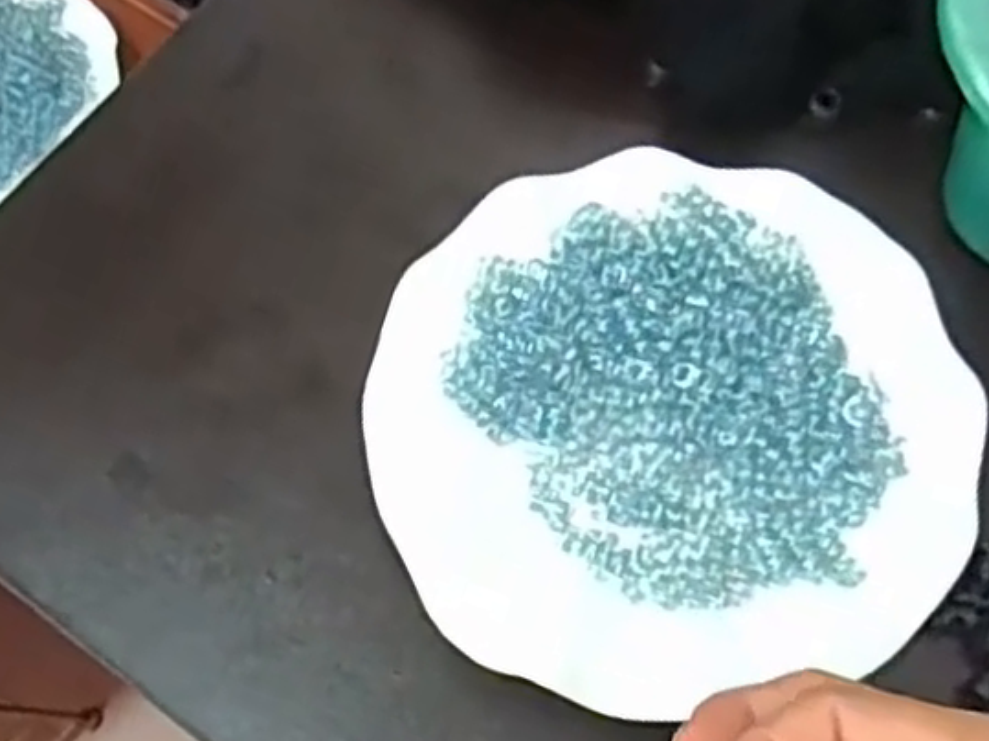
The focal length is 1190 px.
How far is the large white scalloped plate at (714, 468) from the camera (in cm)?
38.2
